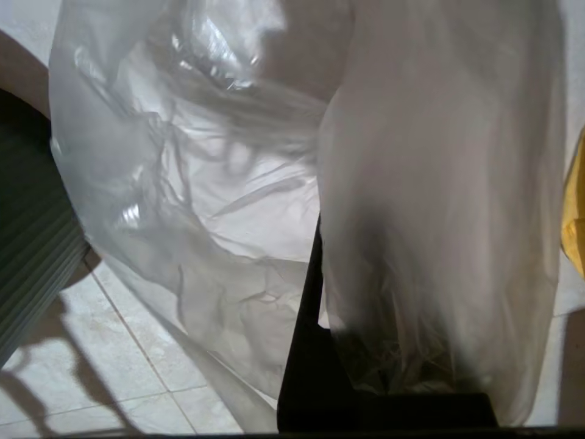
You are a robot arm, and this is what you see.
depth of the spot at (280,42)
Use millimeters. 252 millimeters
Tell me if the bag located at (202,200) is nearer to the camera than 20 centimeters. no
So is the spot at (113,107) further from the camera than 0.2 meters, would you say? yes
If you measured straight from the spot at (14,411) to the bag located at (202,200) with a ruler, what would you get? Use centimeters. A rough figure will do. 42 centimeters
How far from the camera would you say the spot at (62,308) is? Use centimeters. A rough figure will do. 44 centimeters
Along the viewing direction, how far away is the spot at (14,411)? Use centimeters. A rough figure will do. 52 centimeters
